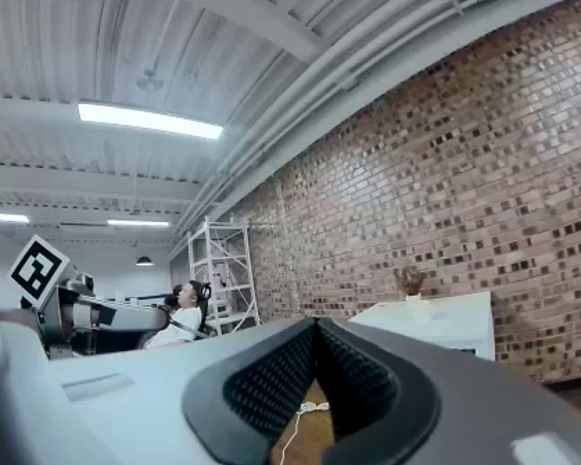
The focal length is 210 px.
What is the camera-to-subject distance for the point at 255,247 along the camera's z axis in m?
2.894

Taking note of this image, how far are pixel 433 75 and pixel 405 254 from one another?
4.419 ft

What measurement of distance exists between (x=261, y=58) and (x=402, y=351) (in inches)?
87.55

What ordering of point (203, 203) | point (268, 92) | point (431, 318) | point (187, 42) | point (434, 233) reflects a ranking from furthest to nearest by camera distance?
1. point (203, 203)
2. point (268, 92)
3. point (187, 42)
4. point (434, 233)
5. point (431, 318)

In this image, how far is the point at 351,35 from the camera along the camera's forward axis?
1.036 meters

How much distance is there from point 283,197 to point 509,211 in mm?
2103

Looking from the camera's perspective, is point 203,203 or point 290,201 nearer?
point 290,201

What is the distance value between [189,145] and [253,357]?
3201 millimetres

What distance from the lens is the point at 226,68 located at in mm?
1620

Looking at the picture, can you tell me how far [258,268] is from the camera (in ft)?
9.347

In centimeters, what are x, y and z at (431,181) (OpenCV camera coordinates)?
(92.8, -33.4, 116.9)

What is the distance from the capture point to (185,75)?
5.270ft

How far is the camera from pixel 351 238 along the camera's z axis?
169.5cm

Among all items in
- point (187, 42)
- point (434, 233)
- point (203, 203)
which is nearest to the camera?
point (434, 233)

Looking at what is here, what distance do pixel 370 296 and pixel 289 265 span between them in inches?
40.57

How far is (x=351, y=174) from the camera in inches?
66.18

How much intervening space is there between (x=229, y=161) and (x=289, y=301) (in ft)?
5.989

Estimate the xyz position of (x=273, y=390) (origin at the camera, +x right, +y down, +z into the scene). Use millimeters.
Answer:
(-8, 61, 71)

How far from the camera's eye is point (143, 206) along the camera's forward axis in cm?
414.8

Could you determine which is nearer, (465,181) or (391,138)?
(465,181)

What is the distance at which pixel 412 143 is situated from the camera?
4.119 feet

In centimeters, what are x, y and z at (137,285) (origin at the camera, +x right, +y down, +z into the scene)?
(-371.7, 130.0, 459.4)

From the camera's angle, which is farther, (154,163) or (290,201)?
(154,163)
